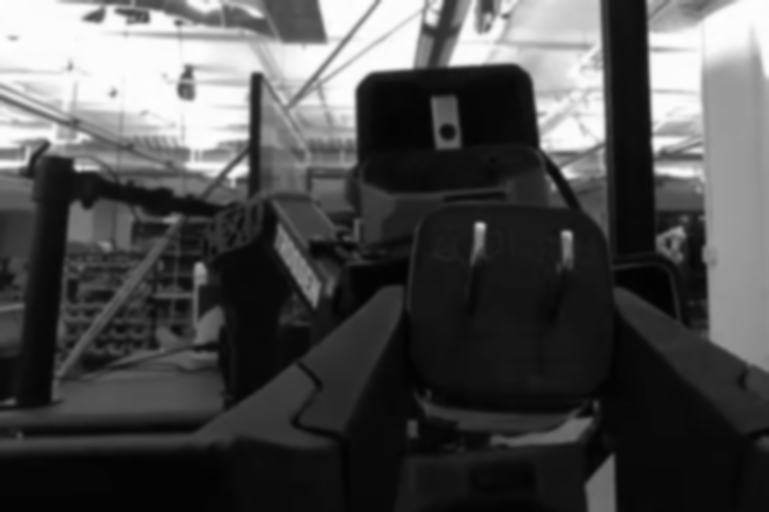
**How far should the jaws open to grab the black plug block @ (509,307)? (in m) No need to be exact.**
0.03

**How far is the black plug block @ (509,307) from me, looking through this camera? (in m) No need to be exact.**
0.09

